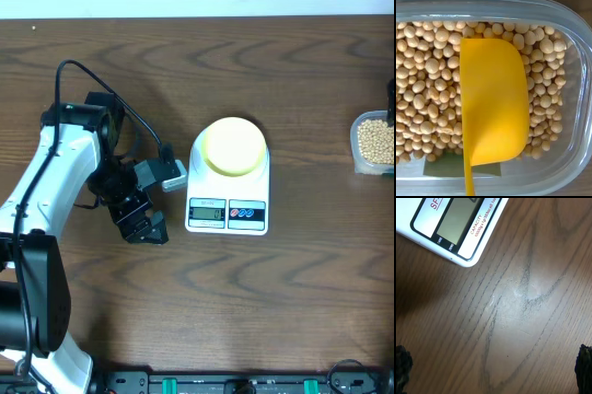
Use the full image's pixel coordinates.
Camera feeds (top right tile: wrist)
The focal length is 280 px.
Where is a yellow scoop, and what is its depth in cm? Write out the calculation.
Pixel: (494, 97)
Opposite edges: (462, 128), (530, 125)
Apparent size = √((530 − 462)² + (128 − 125)²) = 68 px
Physical size ≈ 3.4 cm
Depth = focal length × physical size ÷ apparent size = 280 × 3.4 ÷ 68 = 14.0 cm
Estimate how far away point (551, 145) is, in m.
0.169
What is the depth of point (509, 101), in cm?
13.4
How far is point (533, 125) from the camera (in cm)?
16.6
